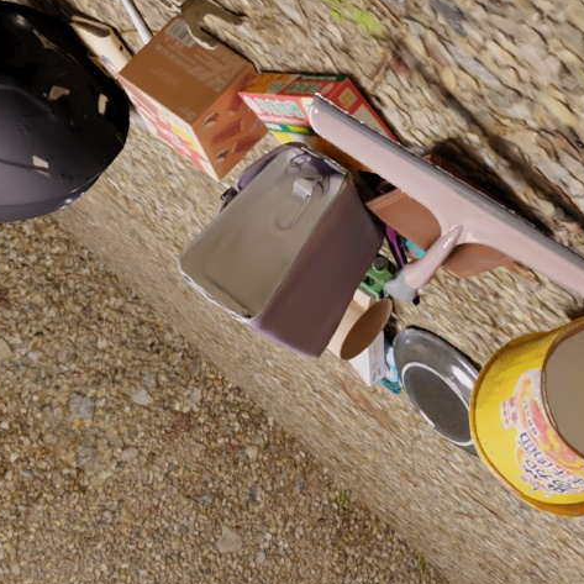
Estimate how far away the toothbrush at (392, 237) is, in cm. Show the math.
Opposite edges: (379, 178), (393, 277)
Actual size across the line of sight ≈ 8.7 cm
Size in pixels = √((393 − 379)² + (277 − 178)²) = 100 px
Focal length ≈ 1130 px
Distance = focal length × actual size / size in pixels = 1130 × 8.7 / 100 = 98.3 cm
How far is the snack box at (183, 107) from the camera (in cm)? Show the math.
Opposite edges: (142, 47), (255, 145)
Actual size across the line of sight ≈ 13.0 cm
Size in pixels = √((255 − 142)² + (145 − 47)²) = 150 px
Distance = focal length × actual size / size in pixels = 1130 × 13.0 / 150 = 97.9 cm
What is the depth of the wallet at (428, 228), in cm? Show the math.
Opposite edges: (427, 155), (495, 269)
Actual size across the line of sight ≈ 9.6 cm
Size in pixels = √((495 − 427)² + (269 − 155)²) = 133 px
Distance = focal length × actual size / size in pixels = 1130 × 9.6 / 133 = 81.6 cm
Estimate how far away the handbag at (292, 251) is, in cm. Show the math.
Opposite edges: (342, 169), (239, 321)
Actual size across the line of sight ≈ 15.4 cm
Size in pixels = √((342 − 239)² + (321 − 169)²) = 184 px
Distance = focal length × actual size / size in pixels = 1130 × 15.4 / 184 = 94.6 cm
